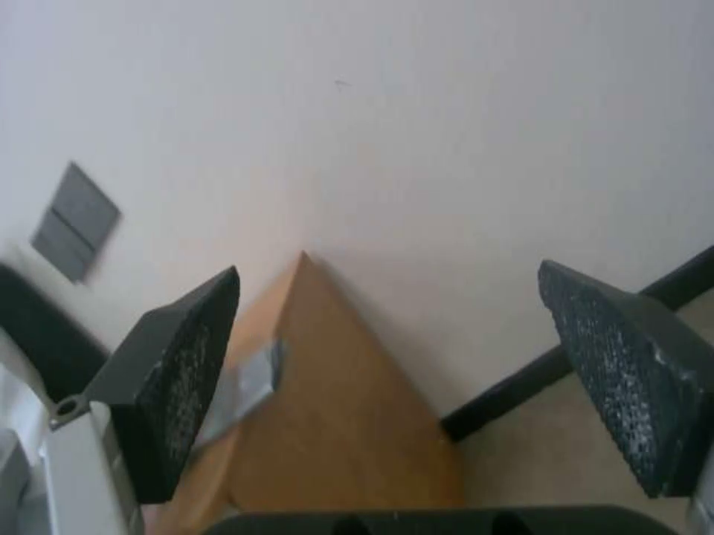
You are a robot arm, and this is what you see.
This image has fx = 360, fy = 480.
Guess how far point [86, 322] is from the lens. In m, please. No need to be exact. It's roughly 0.70 m from the lens.
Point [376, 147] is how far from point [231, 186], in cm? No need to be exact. 23 cm or so.
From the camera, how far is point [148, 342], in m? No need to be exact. It's about 0.08 m away.
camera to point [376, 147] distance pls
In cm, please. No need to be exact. It's 52 cm away.
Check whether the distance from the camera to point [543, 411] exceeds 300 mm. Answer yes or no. Yes.
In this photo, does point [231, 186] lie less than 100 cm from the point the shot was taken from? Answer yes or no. Yes.
